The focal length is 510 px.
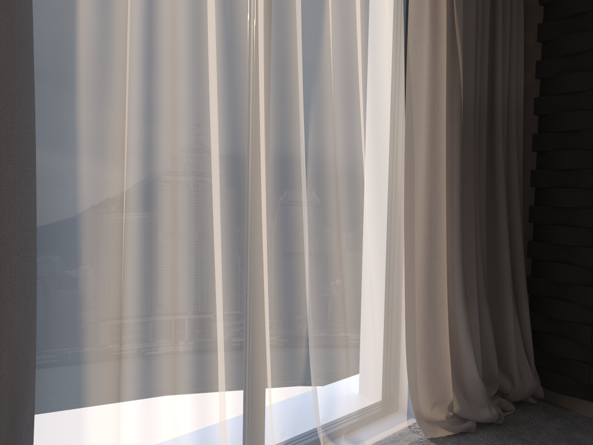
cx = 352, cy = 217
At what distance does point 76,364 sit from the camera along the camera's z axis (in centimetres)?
135

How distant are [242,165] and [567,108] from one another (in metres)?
1.86

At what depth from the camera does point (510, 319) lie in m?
2.64

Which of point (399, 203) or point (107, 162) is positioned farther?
point (399, 203)

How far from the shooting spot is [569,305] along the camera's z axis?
2.67 meters

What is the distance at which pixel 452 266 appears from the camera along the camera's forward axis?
242 centimetres

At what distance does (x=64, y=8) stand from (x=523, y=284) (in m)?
2.43

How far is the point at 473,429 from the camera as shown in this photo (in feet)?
8.07

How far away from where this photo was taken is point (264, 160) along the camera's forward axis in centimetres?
169

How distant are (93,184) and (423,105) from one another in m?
1.47

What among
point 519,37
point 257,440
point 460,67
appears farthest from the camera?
point 519,37

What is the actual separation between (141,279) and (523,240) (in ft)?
7.22

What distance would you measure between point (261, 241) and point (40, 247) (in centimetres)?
64

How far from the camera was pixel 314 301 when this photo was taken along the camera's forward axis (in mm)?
2009

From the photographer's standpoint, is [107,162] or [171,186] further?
[171,186]

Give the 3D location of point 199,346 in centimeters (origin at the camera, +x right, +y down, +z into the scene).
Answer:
(-48, 40, 160)

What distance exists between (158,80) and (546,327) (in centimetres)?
233

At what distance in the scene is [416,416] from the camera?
2382 mm

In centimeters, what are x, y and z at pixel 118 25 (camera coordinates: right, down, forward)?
(-62, -51, 134)

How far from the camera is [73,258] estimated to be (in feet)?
4.40

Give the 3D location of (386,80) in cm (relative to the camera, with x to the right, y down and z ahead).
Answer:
(14, -57, 214)

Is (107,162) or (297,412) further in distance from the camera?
(297,412)

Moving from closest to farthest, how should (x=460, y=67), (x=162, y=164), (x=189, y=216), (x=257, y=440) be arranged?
1. (x=162, y=164)
2. (x=189, y=216)
3. (x=257, y=440)
4. (x=460, y=67)
